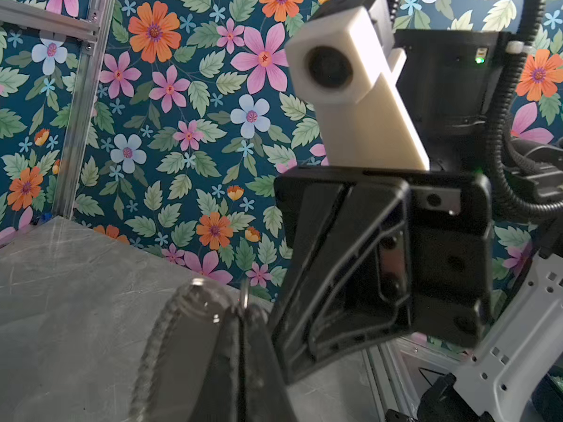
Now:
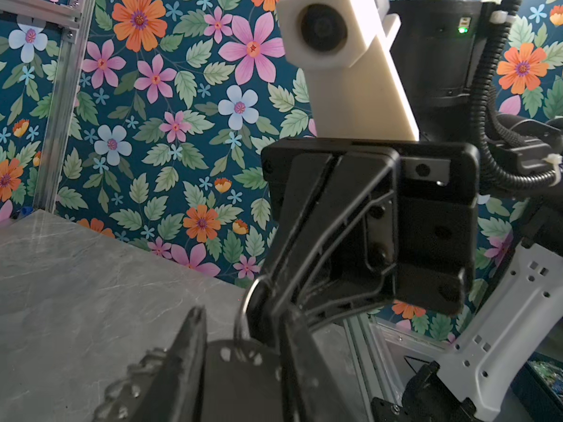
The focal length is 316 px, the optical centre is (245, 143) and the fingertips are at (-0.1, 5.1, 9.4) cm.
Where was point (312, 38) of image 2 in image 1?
[320, 75]
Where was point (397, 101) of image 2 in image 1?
[405, 133]
